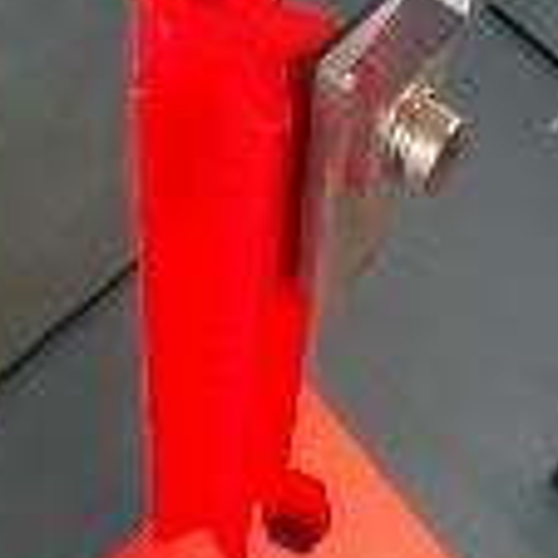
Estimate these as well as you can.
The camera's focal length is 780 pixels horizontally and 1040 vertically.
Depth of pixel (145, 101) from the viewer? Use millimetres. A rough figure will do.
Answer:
119 millimetres
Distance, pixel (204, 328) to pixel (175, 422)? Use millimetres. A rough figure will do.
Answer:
22 millimetres
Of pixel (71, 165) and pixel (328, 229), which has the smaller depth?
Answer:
pixel (328, 229)
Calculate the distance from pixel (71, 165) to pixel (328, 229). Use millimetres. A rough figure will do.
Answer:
361 millimetres
